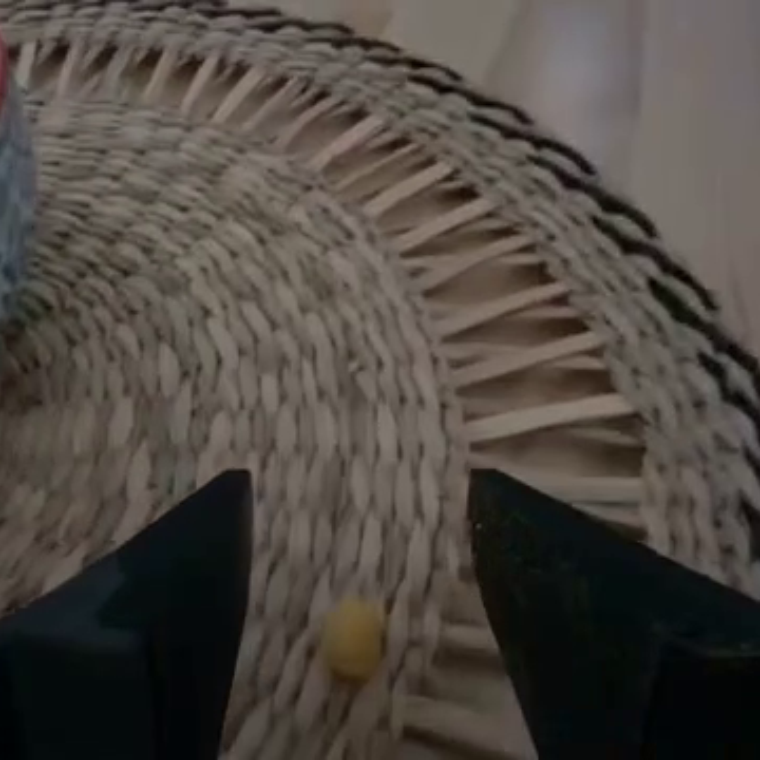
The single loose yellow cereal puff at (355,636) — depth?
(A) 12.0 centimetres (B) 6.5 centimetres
A
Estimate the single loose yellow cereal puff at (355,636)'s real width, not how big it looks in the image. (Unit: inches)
0.4 inches
